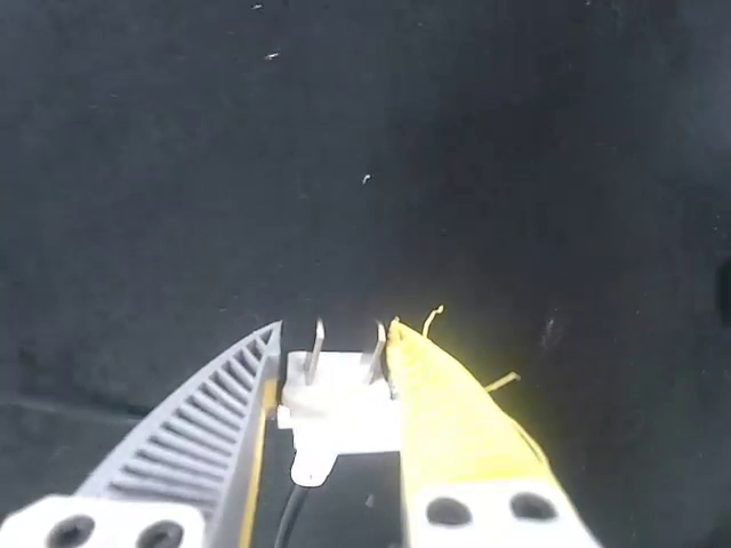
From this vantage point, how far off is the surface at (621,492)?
Looks like 25.4 cm.
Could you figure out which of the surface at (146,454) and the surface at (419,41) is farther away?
That would be the surface at (419,41).
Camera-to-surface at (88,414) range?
The camera is 23.6 cm from the surface at (88,414).
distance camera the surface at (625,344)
Looks like 24.9 cm.
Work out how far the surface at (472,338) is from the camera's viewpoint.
24.5 cm from the camera.
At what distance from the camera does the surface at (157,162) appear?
The camera is 23.2 cm from the surface at (157,162).
